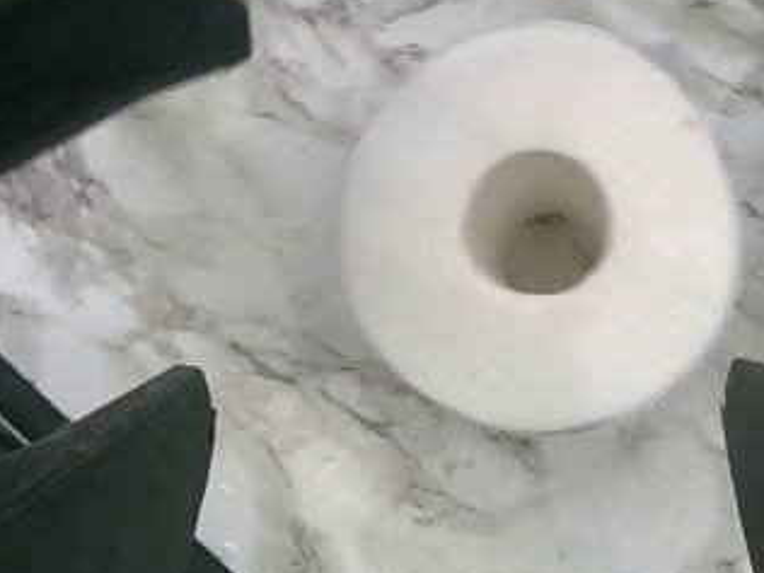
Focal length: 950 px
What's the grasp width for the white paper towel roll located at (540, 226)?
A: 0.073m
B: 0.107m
B
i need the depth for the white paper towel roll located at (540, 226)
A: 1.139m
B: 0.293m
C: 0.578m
B
